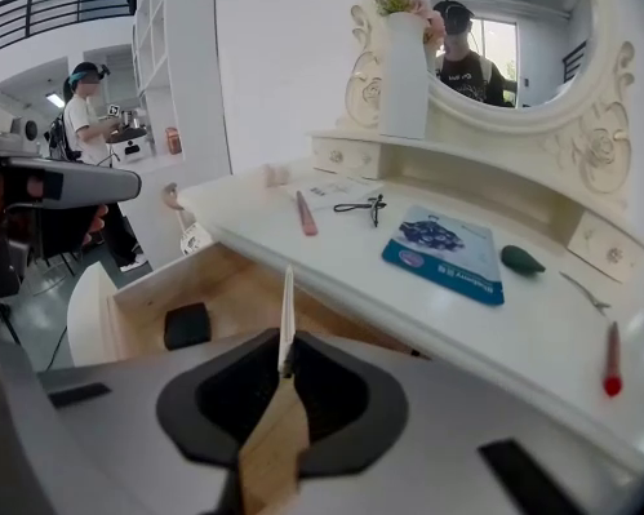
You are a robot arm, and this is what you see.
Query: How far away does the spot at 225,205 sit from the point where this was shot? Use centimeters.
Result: I'd estimate 27.6 cm.
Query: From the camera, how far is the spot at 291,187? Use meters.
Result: 0.327 m.
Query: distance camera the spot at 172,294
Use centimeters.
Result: Estimated at 25.5 cm.
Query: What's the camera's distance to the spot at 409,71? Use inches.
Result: Depth: 9.8 in.
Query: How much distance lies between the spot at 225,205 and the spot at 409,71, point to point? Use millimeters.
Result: About 401 mm.
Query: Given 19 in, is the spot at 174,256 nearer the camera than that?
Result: No
